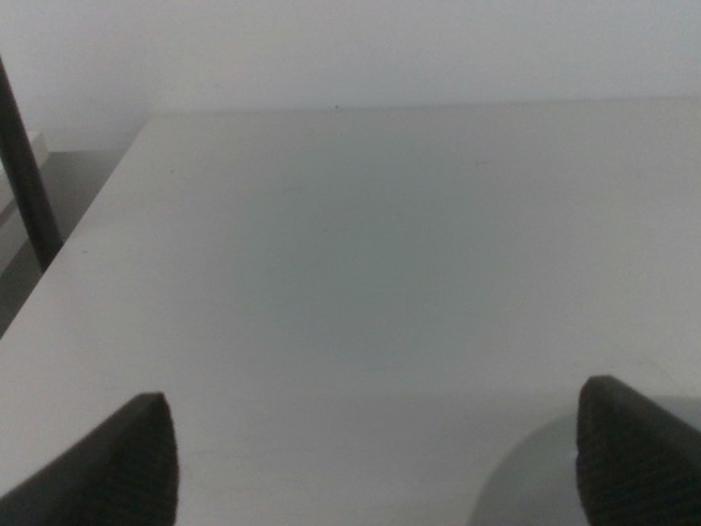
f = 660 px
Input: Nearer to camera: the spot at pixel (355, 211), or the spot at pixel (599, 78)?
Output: The spot at pixel (355, 211).
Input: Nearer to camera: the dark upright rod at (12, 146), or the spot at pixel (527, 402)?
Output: The spot at pixel (527, 402).
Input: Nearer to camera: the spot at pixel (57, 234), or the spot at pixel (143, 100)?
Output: The spot at pixel (57, 234).
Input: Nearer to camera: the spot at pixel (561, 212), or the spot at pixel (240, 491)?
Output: The spot at pixel (240, 491).
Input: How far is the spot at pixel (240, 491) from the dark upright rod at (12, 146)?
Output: About 11 inches, straight-line.
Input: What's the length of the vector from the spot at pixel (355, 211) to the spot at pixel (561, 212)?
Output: Just about 5 inches.
